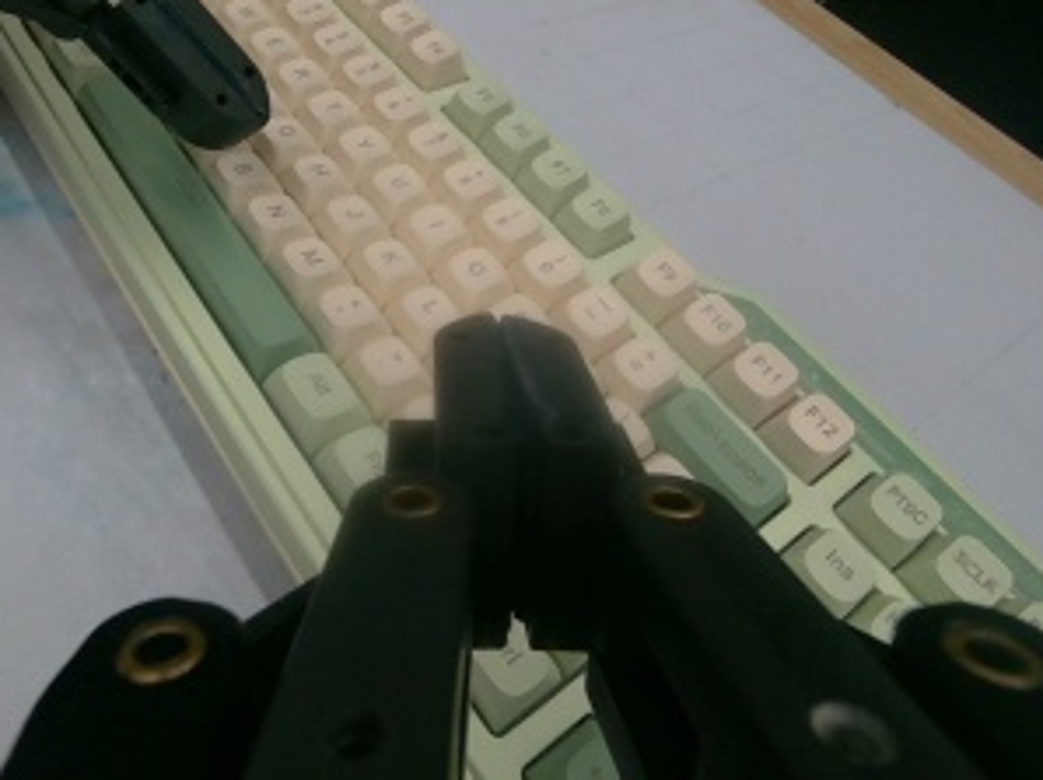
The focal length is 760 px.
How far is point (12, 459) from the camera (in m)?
0.181
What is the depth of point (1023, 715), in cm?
5.3
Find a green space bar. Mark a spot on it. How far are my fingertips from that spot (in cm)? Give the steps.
Where the fingertips would meet: pixel (495, 419), depth ~ 11.2 cm
Green space bar: pixel (264, 330), depth ~ 18.4 cm
Ahead = object depth - fingertip depth = 18.4 - 11.2 = 7.2 cm
Right of the fingertips ~ -5.0 cm
Down from the fingertips ~ -1.6 cm
Straight-line distance = sqrt(ahead**2 + right**2 + down**2) = sqrt(7.2**2 + (-5.0)**2 + (-1.6)**2) = 8.9 cm
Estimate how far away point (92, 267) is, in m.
0.219
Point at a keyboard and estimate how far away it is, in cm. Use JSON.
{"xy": [404, 211], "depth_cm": 21.9}
